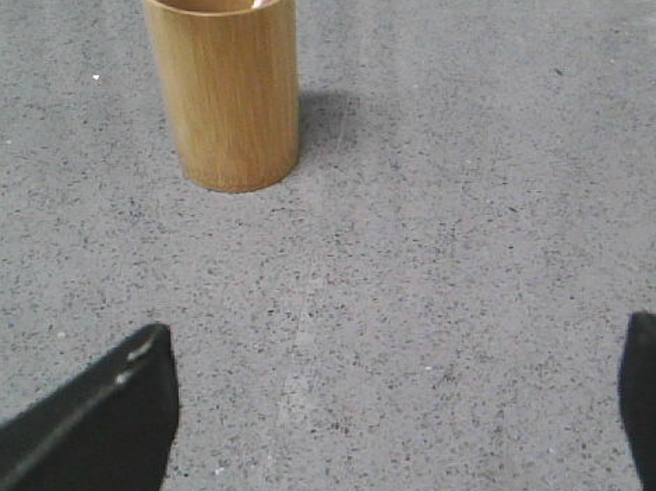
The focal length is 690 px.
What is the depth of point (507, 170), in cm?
47.4
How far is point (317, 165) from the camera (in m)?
0.46
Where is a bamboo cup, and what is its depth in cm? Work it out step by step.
Position in the image: (226, 55)
Endpoints: (159, 74), (294, 65)
Apparent span = sqrt((294 - 159)^2 + (74 - 65)^2) = 135 px
Physical span ≈ 7.5 cm
Distance from the camera = focal length * physical span / apparent span = 690 * 7.5 / 135 = 38.3 cm
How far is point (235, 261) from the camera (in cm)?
39.9
